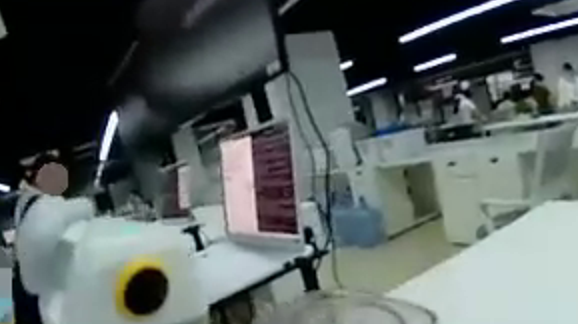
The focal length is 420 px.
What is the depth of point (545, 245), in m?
0.83
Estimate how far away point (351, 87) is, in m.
5.76
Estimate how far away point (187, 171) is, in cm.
155.1
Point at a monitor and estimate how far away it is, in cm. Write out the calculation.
Position in the image: (257, 165)
Endpoints: (255, 130), (264, 236)
Size in pixels = √((264 - 255)² + (236 - 130)²) = 106 px
Physical size ≈ 21.6 cm
Depth = focal length × physical size / size in pixels = 420 × 21.6 / 106 = 85.6 cm
